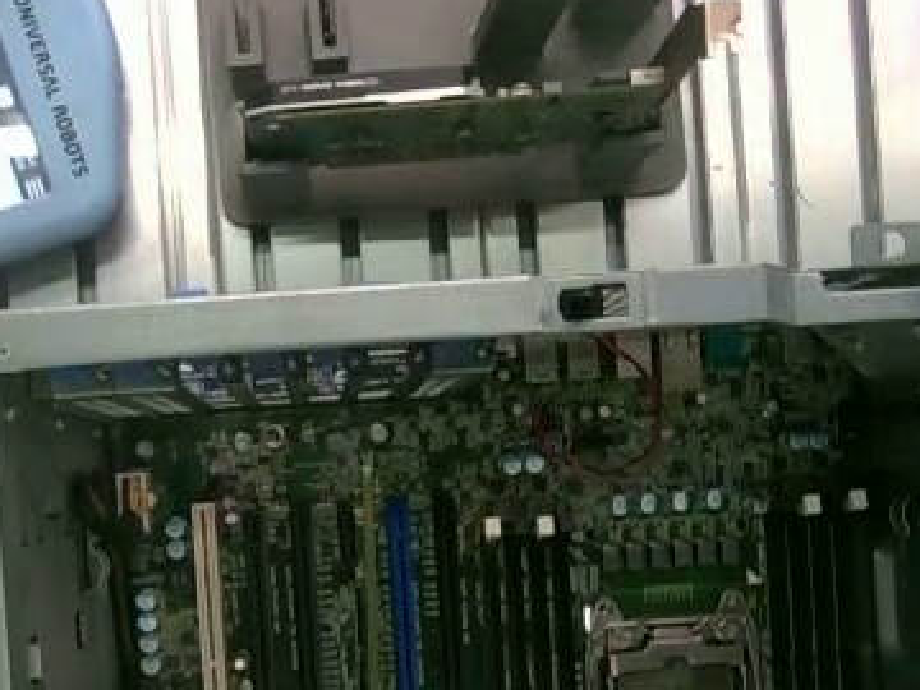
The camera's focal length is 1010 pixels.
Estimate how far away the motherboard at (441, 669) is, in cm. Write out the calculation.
Physical size ~ 31.5 cm
Edges: (142, 688), (869, 644)
Size in the image = sqrt((869 - 142)**2 + (688 - 644)**2) = 728 px
Depth = focal length * physical size / size in the image = 1010 * 31.5 / 728 = 43.7 cm
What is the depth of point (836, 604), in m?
0.434
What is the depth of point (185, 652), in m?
0.430
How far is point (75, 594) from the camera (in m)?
0.372
